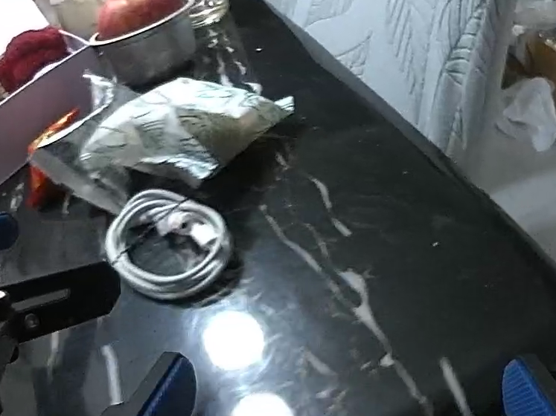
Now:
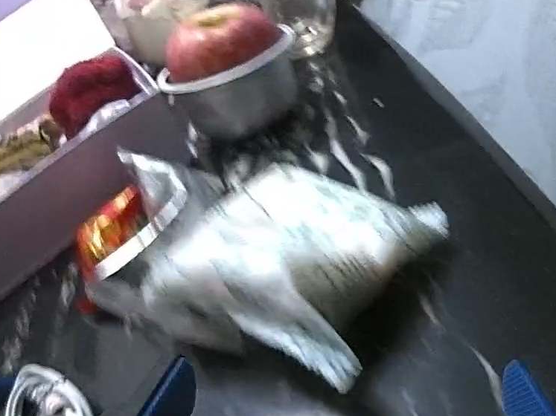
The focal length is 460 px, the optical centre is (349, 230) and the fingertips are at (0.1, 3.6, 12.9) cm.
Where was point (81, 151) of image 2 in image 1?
[27, 92]
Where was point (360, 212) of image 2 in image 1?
[229, 94]
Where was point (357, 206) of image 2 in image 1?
[228, 91]
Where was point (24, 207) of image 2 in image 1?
out of view
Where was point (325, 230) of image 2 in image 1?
[205, 105]
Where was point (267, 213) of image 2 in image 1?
[167, 99]
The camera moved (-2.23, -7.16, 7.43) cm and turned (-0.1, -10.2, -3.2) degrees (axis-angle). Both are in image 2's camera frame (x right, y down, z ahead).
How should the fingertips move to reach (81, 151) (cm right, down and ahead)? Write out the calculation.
Match in image 1: (27, 92)
Lens distortion: too large to triangulate
Depth by eye ≈ 25.3 cm
Right of the camera ≈ -17.0 cm
Down from the camera ≈ -5.1 cm
From the fingertips = (right, down, depth) − fingertips = (-17.0, -5.1, 25.3) − (0.1, 3.6, 12.9) = (-17.1, -8.7, 12.4) cm
Would closing now pinch that exact spot? no
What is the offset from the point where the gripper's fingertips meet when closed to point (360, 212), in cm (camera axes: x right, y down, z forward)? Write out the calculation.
Match in image 1: (229, 94)
Lens distortion: too large to triangulate
Depth by eye ≈ 17.6 cm
Right of the camera = (x − centre x) × depth ÷ focal length = (360 − 349) × 17.6 ÷ 460 = 0.4 cm
Down from the camera = (y − centre y) × depth ÷ focal length = (212 − 230) × 17.6 ÷ 460 = -0.7 cm
From the fingertips = (right, down, depth) − fingertips = (0.4, -0.7, 17.6) − (0.1, 3.6, 12.9) = (0.3, -4.3, 4.7) cm
Would closing now pinch that exact spot? no
